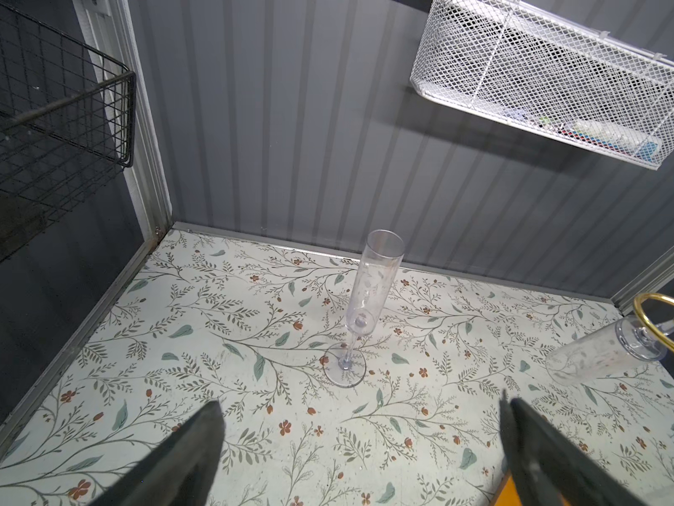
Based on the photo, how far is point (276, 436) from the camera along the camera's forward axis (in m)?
0.379

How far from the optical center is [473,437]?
1.354 feet

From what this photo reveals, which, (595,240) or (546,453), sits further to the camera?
(595,240)

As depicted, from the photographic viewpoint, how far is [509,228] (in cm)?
61.9

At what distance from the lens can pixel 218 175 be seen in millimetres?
582

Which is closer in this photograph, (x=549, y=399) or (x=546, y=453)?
(x=546, y=453)

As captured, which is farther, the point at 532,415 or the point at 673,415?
the point at 673,415

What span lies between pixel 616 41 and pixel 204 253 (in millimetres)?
762

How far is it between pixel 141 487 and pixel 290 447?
359mm

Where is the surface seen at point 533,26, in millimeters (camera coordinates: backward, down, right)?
(-334, -266, 247)

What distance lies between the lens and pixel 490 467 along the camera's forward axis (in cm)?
38.7

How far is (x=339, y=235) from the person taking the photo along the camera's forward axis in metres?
0.660

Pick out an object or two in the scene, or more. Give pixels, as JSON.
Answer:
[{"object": "tall flute", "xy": [369, 297]}]

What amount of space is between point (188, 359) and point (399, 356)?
32.9 centimetres

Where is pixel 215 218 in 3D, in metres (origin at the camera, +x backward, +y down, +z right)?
(-0.649, -0.070, -0.262)

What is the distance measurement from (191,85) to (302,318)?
402 mm

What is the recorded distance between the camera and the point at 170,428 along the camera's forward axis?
370 millimetres

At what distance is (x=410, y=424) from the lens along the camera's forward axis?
413mm
